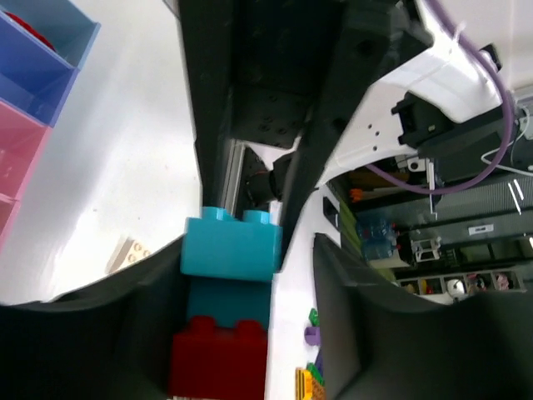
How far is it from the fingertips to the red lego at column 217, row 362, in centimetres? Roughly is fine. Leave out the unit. 6
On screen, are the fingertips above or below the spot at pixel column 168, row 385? above
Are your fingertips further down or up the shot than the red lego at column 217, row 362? up
